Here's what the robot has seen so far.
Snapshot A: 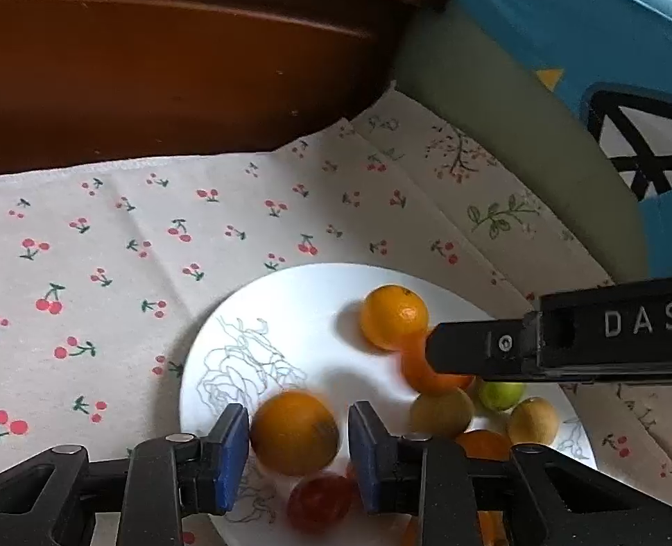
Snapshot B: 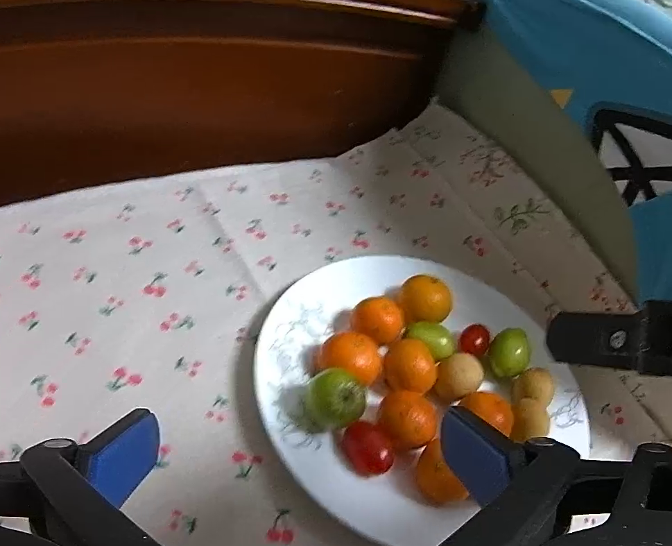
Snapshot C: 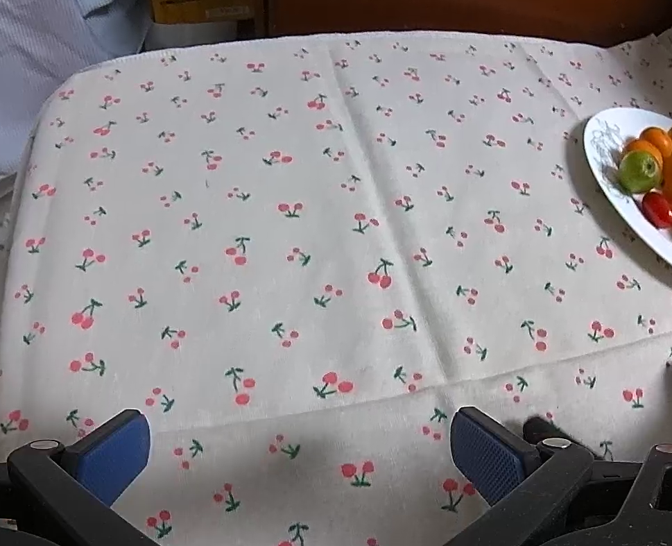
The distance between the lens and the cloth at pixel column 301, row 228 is 291 millimeters.
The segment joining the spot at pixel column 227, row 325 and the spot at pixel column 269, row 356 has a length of 28 millimeters.
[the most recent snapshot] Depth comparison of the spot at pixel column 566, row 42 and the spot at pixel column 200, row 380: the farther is the spot at pixel column 566, row 42.
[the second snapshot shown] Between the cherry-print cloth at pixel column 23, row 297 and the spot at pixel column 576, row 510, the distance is 291 millimeters.
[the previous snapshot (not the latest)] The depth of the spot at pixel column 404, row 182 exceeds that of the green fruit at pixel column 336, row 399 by 178 millimeters.
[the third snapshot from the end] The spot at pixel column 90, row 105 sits 290 millimeters from the camera.
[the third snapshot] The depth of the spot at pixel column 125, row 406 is 218 millimeters.
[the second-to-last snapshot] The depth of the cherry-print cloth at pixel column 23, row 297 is 262 millimeters.
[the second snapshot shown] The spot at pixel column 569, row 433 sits 282 millimeters from the camera.
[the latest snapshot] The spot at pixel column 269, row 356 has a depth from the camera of 241 millimeters.
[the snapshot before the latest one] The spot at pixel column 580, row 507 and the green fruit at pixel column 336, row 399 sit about 160 millimeters from each other.
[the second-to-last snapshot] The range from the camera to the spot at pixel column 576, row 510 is 85 millimeters.
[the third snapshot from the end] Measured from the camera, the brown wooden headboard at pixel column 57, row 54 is 255 millimeters away.
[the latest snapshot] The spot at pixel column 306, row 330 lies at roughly 251 millimeters from the camera.
